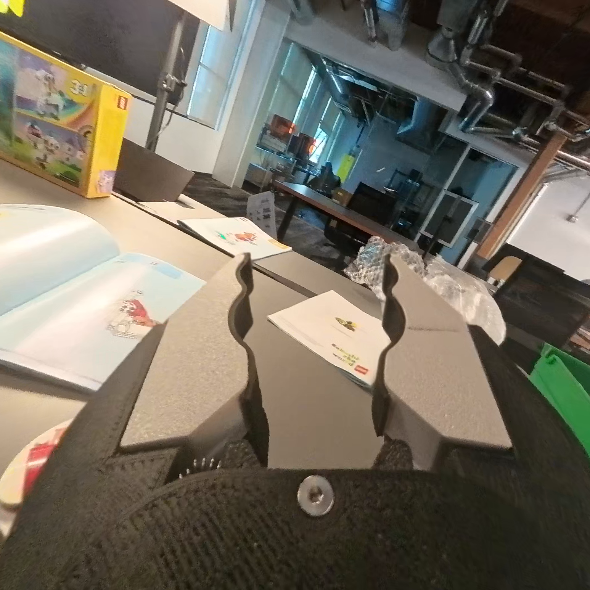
* **pixel (8,27) rearward offset from the printed yellow box seen at (32,114):** 0.9 m
* **dist the printed yellow box seen at (32,114) to pixel (52,416):** 0.4 m
* **depth of pixel (366,208):** 3.1 m
* **distance from camera to pixel (325,261):** 3.2 m
* **distance camera to pixel (557,339):** 1.6 m
* **depth reading for pixel (2,44):** 0.4 m
